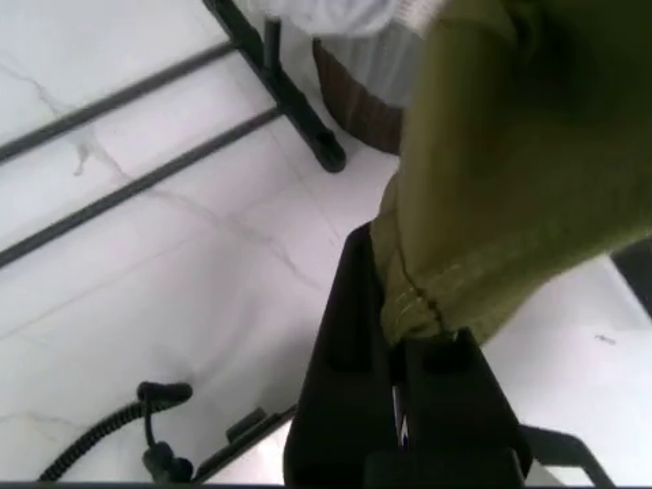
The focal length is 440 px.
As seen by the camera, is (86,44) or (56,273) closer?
(56,273)

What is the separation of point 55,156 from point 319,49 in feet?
1.428

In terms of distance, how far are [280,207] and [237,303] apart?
0.550 feet

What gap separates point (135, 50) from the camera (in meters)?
0.744

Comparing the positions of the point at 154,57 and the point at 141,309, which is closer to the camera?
the point at 141,309

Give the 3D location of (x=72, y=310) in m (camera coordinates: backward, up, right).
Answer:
(-0.630, -0.094, -0.358)

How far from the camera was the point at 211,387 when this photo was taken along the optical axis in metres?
0.630

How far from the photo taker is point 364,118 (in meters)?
0.675

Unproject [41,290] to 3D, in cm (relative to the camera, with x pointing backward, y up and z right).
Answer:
(-63.1, -6.5, -40.3)

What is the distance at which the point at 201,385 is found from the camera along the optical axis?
2.064 feet

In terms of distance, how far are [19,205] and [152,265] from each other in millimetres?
214

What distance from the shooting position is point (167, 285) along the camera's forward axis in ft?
2.154

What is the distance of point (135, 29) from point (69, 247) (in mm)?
390

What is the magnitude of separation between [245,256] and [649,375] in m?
0.717

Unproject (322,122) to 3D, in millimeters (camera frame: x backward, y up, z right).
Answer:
(-733, 202, -3)

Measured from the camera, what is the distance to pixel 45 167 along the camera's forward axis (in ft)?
2.213

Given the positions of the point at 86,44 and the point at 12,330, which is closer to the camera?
the point at 12,330

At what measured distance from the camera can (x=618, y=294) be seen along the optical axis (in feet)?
2.495

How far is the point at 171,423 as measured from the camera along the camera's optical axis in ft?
1.999

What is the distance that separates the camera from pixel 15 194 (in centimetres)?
65.9

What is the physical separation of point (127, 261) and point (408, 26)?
50.0 centimetres
